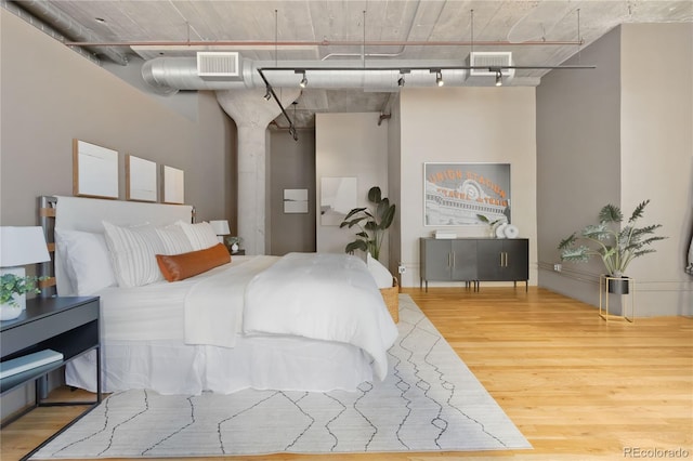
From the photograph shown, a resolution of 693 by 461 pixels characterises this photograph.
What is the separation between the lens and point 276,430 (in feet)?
6.11

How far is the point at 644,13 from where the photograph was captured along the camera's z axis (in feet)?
12.1

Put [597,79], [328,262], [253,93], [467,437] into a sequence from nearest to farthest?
[467,437] < [328,262] < [597,79] < [253,93]

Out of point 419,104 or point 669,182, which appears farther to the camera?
point 419,104

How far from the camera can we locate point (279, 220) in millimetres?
8055

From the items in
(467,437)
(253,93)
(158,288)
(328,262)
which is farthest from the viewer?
(253,93)

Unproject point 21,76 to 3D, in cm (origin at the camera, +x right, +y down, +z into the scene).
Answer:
(-202, -96, 215)

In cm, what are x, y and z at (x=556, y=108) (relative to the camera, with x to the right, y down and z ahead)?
(309, -180, 511)

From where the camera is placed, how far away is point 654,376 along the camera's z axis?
8.13ft

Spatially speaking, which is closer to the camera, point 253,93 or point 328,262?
point 328,262

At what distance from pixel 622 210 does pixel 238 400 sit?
4.38 m

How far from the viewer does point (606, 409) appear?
2.05 m

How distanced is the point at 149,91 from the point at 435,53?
3.79m

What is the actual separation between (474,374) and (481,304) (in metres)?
2.19

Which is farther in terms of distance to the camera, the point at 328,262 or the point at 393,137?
the point at 393,137

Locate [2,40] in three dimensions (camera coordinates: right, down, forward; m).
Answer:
(-2.03, -1.12, 2.04)

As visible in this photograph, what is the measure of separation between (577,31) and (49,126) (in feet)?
17.4

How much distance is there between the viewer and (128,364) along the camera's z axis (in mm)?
2283

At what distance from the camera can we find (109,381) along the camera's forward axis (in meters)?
2.29

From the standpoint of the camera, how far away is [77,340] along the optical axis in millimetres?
2088

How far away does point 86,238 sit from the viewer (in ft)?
7.81

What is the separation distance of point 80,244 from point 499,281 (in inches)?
209

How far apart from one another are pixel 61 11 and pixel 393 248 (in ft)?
17.8
